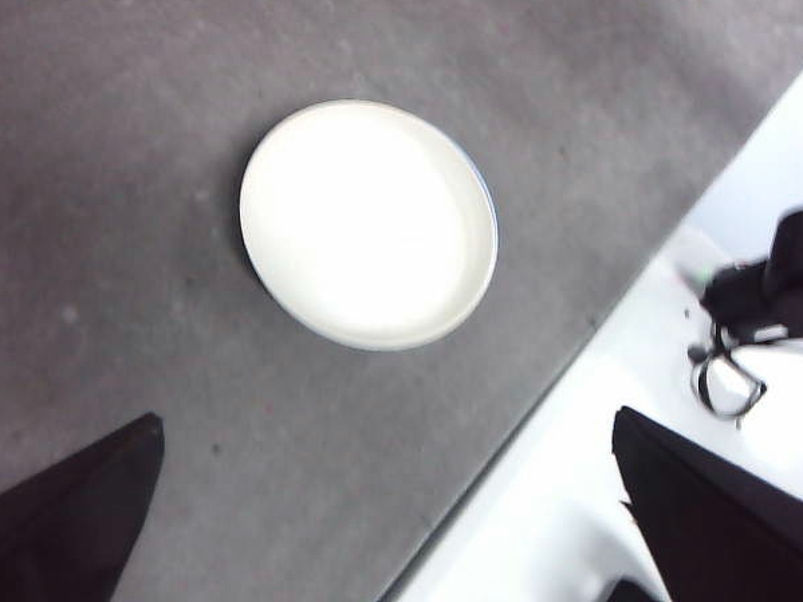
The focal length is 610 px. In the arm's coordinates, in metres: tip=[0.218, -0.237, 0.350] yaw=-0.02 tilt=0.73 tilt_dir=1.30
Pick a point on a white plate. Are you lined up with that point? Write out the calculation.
White plate: at (370, 223)
Going straight down, the gripper lands at: (291, 478)
Error right in the picture ≈ 0.052 m
Error up in the picture ≈ 0.194 m
Picture right, in the arm's axes = (cos(yaw), sin(yaw)) = (cos(-0.02), sin(-0.02)) = (1.000, -0.020)
Picture up, in the arm's axes = (-sin(yaw), cos(yaw)) = (0.020, 1.000)
Move = error right × picture right + error up × picture up = 0.052 × (1.000, -0.020) + 0.194 × (0.020, 1.000) = (0.056, 0.193) m
Target = tip + move = (0.218, -0.237) + (0.056, 0.193) = (0.274, -0.044) m
Distance to move = √(0.056² + 0.193²) = 0.201 m
Lined up (within 0.02 m)? 0.201 ≥ 0.02, so no
